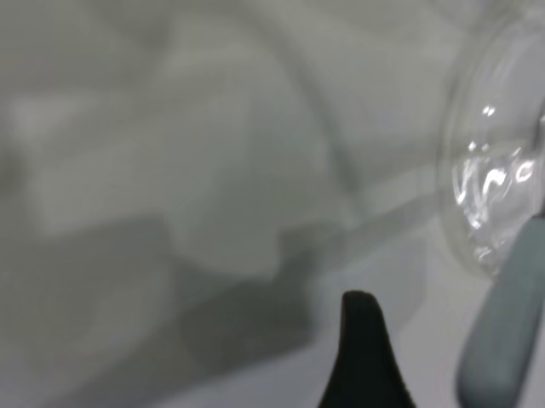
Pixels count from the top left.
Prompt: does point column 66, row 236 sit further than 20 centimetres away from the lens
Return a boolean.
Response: false

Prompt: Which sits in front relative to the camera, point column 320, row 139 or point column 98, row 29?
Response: point column 98, row 29

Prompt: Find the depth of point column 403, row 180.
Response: 15.3 centimetres

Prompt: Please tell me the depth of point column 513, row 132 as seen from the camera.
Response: 18.3 centimetres

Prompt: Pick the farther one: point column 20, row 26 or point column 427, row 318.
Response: point column 427, row 318

